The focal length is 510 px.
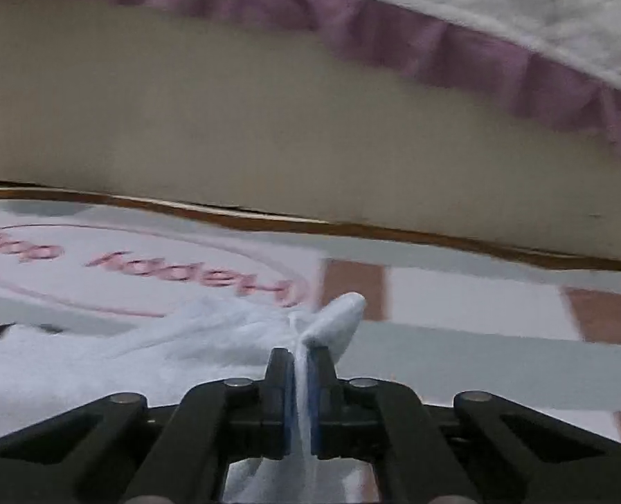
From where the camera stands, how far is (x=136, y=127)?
391 millimetres

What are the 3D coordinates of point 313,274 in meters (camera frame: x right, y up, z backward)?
(0.002, -0.015, -0.349)

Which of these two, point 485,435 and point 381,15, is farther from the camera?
point 381,15

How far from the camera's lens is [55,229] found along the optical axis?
370 millimetres

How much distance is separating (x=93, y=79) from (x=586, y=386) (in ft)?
1.373

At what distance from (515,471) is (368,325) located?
0.243 meters

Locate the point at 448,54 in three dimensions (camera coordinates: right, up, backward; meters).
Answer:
(0.093, 0.132, -0.318)

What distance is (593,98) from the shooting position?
1.014ft

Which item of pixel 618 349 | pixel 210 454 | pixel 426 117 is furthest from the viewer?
pixel 426 117

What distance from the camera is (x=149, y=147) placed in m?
0.399

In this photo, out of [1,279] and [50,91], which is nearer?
[1,279]

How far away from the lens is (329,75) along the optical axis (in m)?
0.349

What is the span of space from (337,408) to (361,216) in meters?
0.314

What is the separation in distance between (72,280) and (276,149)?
17.8cm

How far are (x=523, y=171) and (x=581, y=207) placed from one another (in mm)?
61

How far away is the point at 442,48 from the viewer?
0.316 metres

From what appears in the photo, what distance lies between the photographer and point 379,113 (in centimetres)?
35.8

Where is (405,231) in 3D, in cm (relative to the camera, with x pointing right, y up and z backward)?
(7.5, 1.6, -40.3)

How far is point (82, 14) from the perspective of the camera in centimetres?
34.7

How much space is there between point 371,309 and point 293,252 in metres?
0.079

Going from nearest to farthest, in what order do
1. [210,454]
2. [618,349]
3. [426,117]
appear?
[210,454] < [618,349] < [426,117]

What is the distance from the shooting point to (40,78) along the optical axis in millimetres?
378
